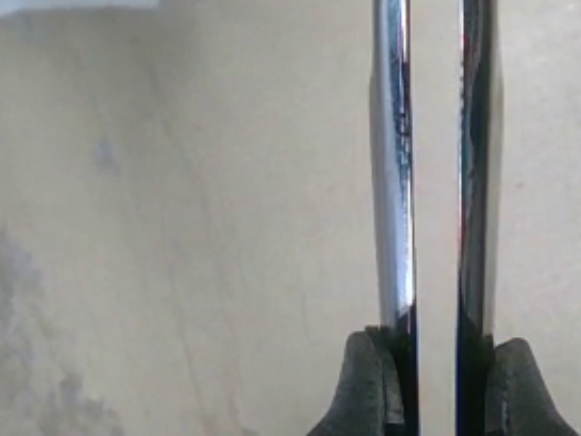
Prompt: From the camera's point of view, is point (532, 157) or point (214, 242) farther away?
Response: point (214, 242)

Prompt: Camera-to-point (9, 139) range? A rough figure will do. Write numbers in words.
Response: forty-eight centimetres

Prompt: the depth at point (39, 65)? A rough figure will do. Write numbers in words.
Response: forty-four centimetres

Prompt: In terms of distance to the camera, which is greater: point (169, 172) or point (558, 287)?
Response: point (169, 172)

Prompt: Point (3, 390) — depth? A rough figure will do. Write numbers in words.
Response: fifty-seven centimetres

